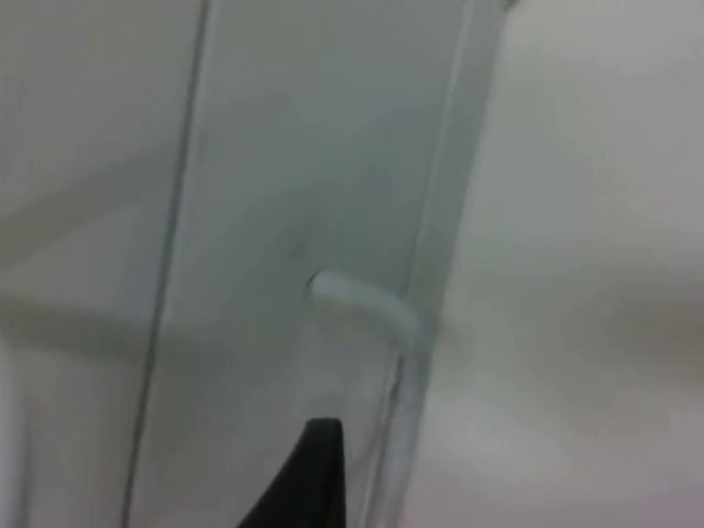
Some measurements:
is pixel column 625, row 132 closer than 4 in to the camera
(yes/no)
No
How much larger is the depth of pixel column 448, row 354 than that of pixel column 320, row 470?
3.6 in
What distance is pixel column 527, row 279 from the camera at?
6.8 in
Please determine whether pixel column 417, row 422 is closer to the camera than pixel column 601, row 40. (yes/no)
No
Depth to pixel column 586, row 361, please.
6.5 in
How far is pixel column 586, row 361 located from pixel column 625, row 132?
2.2 in
